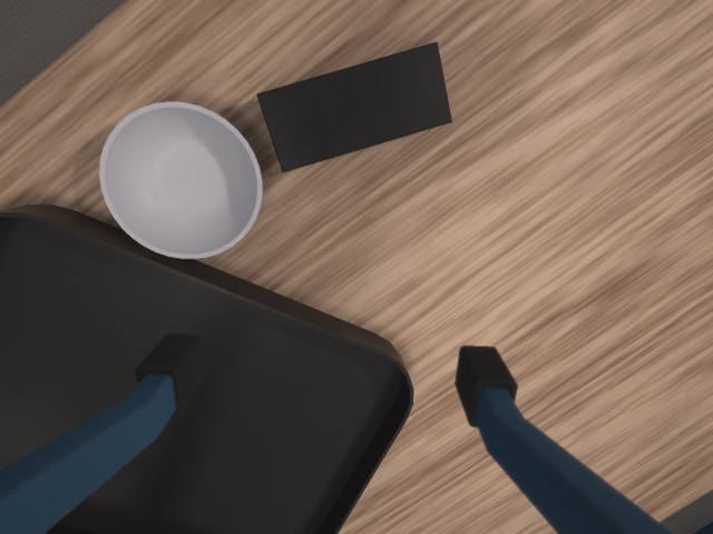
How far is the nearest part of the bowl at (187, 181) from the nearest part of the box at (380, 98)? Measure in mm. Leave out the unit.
12

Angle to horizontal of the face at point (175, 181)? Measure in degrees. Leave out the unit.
0

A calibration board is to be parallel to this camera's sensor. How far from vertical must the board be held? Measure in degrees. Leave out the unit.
71

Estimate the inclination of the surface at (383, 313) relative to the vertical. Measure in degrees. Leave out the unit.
90

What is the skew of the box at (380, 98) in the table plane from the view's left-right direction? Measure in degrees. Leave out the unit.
16

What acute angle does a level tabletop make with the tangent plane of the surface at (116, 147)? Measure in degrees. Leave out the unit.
64

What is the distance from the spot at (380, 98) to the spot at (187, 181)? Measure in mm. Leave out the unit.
136

